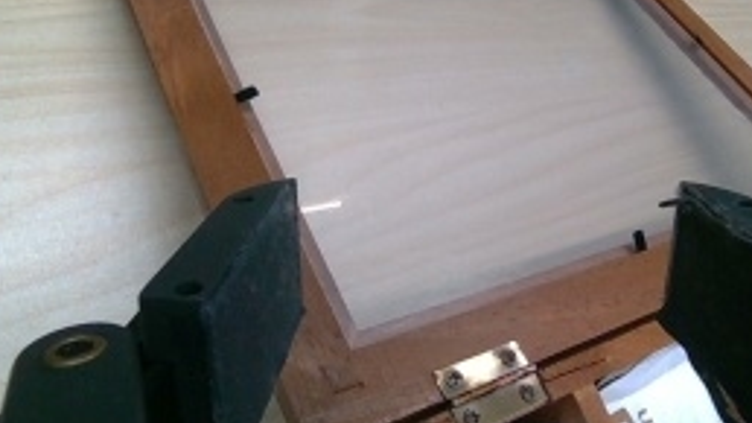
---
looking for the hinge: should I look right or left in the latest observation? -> right
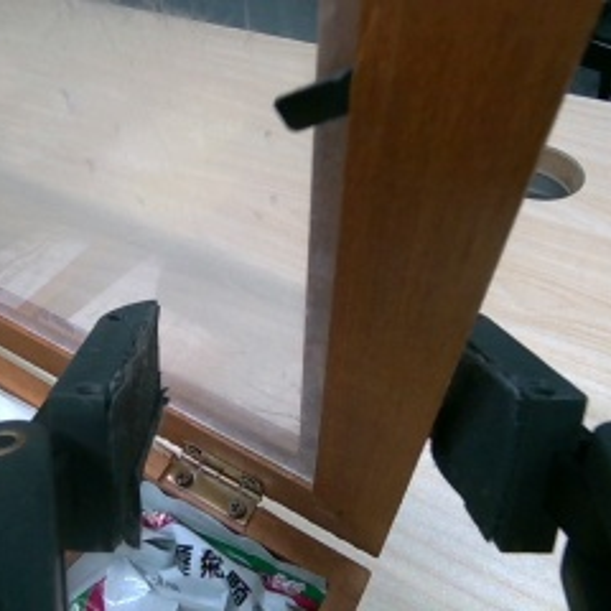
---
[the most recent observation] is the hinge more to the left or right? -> left
